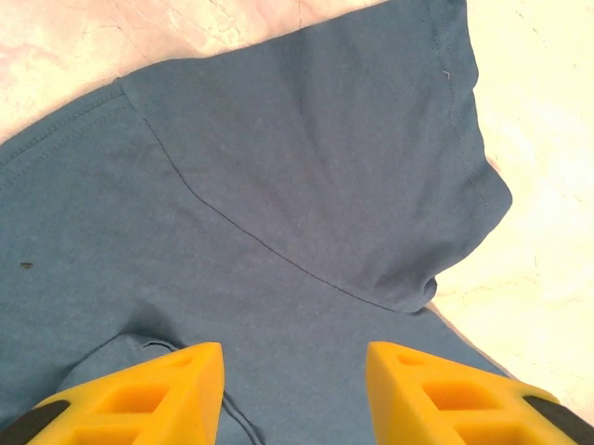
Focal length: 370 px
Range to the spot at (477,322) in centimeters? Just the number.
26.2
Looking at this photo, is the spot at (68,289) farther from the camera than the spot at (422,210)? (yes/no)
No
How distant is the spot at (377,156) from the spot at (124,92) in centimeters? Just the number.
13.6
